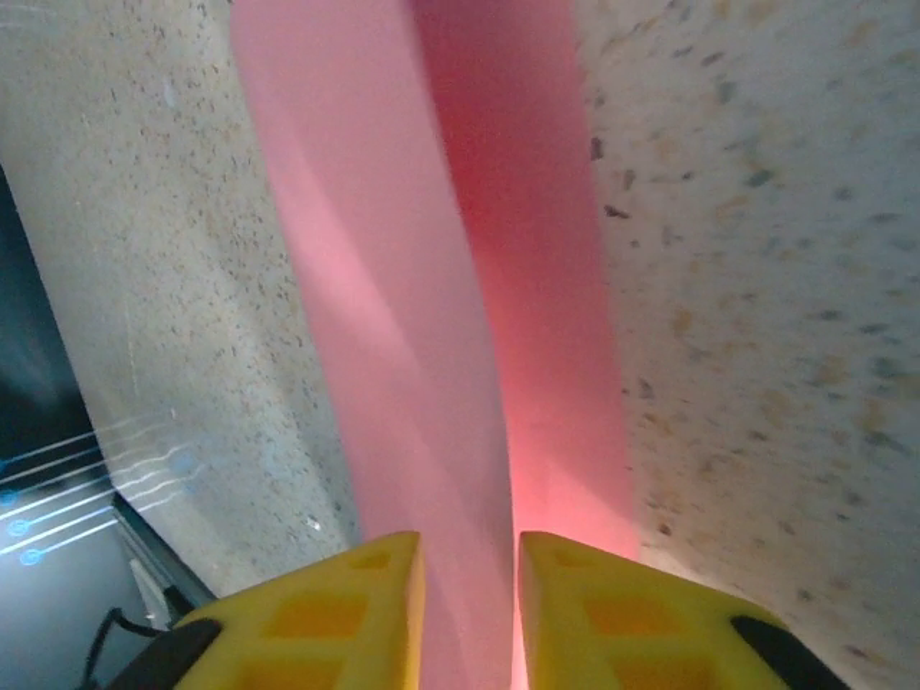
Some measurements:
TCP advance needed to reach the paper at (374,288): 6.5 cm.
the paper at (374,288) lateral position vs fingertips: Left: 2.4 cm.
Vertical gripper aim correction toward the paper at (374,288) (wrist cam): Up.
